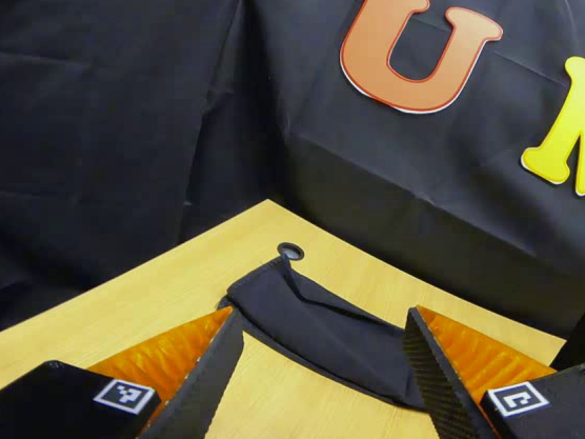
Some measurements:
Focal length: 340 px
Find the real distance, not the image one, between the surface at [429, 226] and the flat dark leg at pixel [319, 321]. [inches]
13.8 inches
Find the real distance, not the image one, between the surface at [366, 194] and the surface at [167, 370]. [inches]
26.1 inches
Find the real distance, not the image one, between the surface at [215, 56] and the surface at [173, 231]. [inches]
22.8 inches
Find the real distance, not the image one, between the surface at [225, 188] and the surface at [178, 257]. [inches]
16.5 inches
